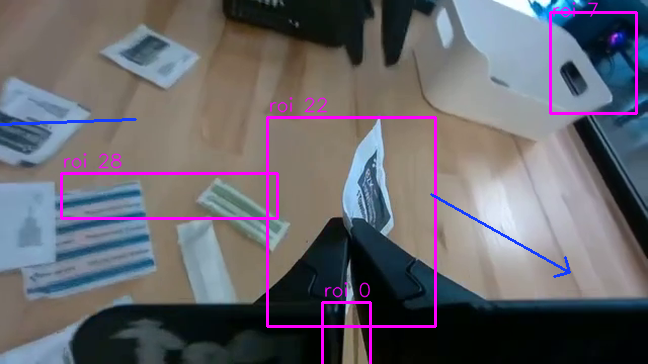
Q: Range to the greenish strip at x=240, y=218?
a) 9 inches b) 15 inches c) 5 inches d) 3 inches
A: a
